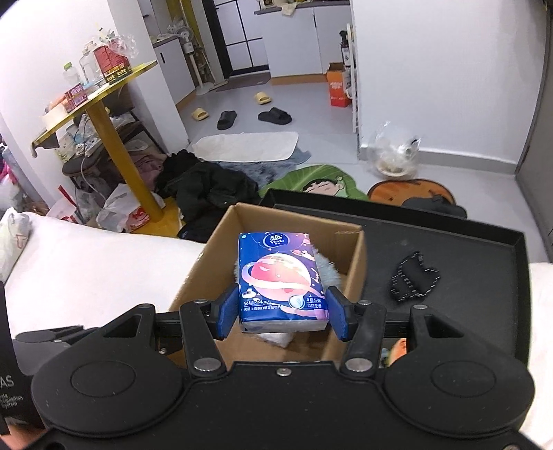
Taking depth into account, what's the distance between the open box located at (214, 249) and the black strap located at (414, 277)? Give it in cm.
24.0 centimetres

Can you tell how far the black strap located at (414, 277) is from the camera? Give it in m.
0.283 metres

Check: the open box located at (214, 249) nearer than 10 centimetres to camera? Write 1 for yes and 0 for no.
0

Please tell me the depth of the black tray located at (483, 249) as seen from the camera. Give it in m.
0.286 metres

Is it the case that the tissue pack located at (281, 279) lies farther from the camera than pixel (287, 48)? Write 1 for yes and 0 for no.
0

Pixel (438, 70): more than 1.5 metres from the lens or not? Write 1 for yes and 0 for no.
0

